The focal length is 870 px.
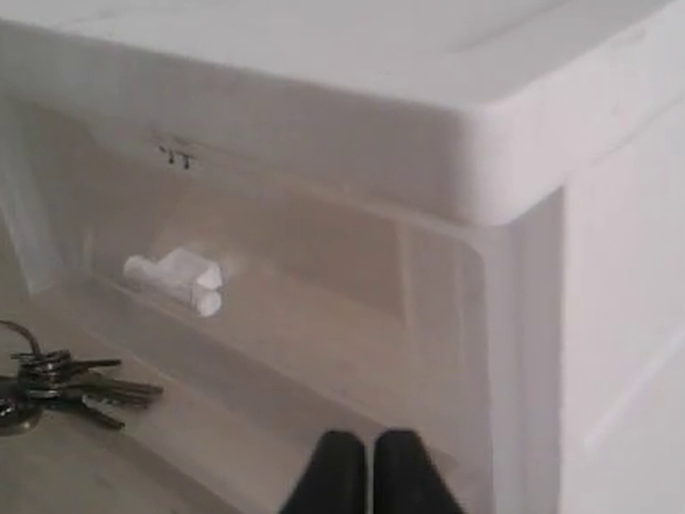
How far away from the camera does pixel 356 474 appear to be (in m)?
0.101

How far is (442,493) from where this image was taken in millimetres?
97

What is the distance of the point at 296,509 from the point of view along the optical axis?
0.093 metres

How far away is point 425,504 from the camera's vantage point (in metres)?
0.093

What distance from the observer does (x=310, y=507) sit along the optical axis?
3.66 inches
